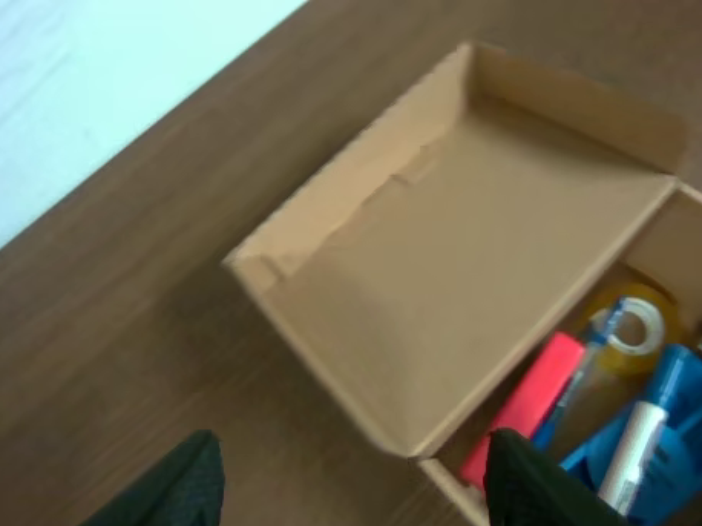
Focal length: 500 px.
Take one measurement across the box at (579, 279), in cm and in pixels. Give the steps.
Physical span ≈ 19.6 cm
Opposite edges: (393, 452), (683, 184)
Span in the image = √((683 − 393)² + (452 − 184)²) = 395 px
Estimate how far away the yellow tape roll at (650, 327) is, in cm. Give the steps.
Physical span ≈ 5.5 cm
Opposite edges: (626, 283), (644, 371)
Span in the image = √((644 − 626)² + (371 − 283)²) = 90 px
Distance = focal length × physical span / span in the image = 500 × 5.5 / 90 = 30.6 cm
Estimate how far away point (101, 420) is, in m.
0.373
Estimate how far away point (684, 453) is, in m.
0.272
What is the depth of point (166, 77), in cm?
44.0
